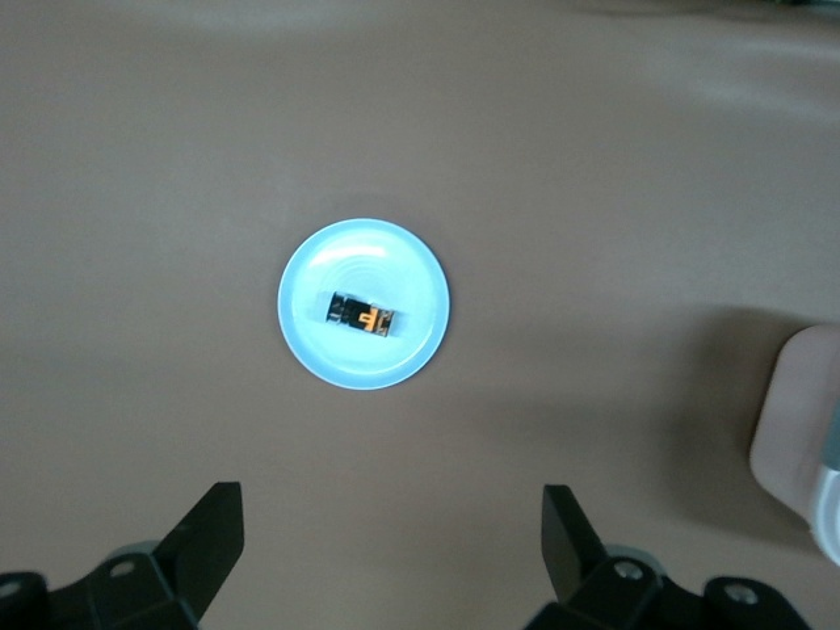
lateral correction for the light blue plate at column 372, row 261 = left
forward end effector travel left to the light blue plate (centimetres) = 40.8
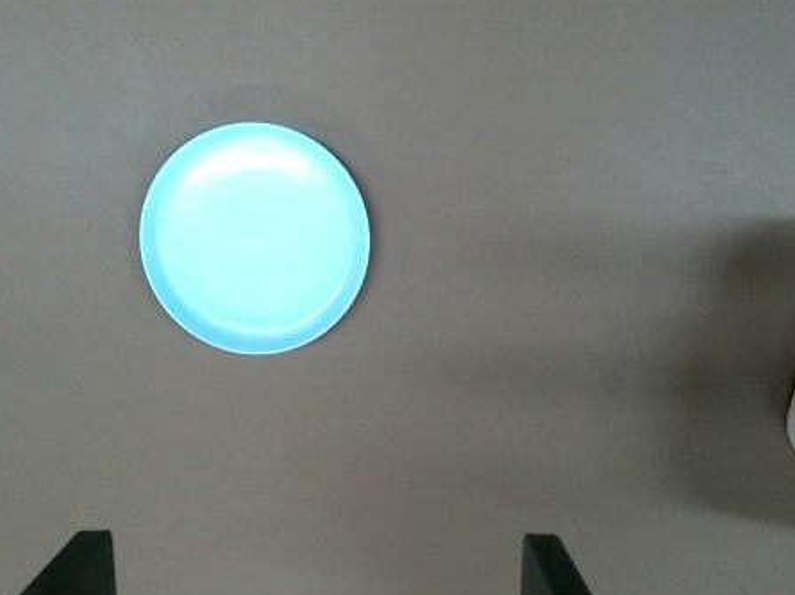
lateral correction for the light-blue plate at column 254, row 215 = left
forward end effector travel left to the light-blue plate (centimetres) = 41.2
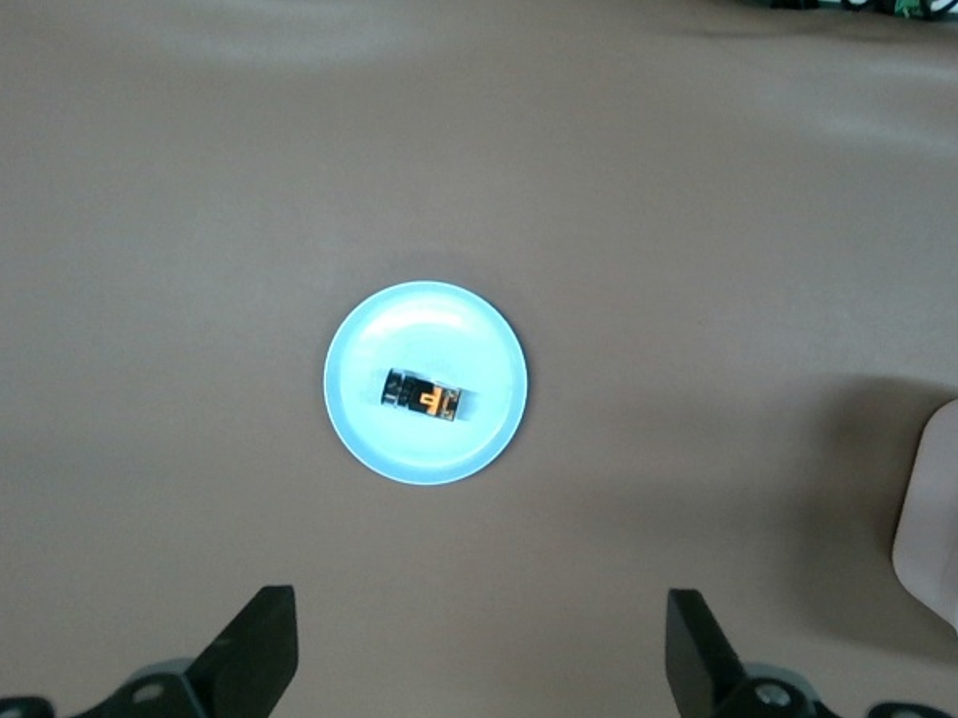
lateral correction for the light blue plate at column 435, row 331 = left
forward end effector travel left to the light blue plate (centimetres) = 42.7
